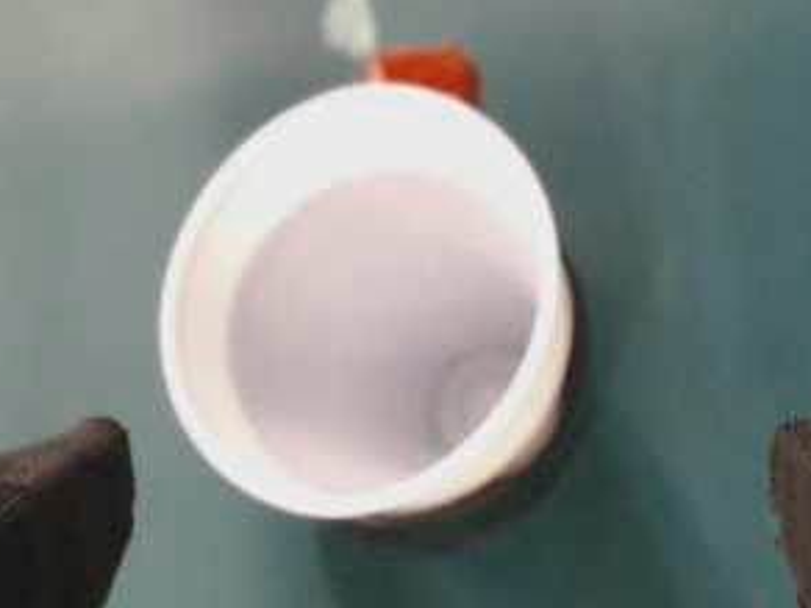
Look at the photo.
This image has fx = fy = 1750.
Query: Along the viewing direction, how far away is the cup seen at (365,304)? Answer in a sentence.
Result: The cup seen at (365,304) appears at a camera distance of 36.5 cm.
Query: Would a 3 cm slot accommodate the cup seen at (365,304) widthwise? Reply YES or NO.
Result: NO.
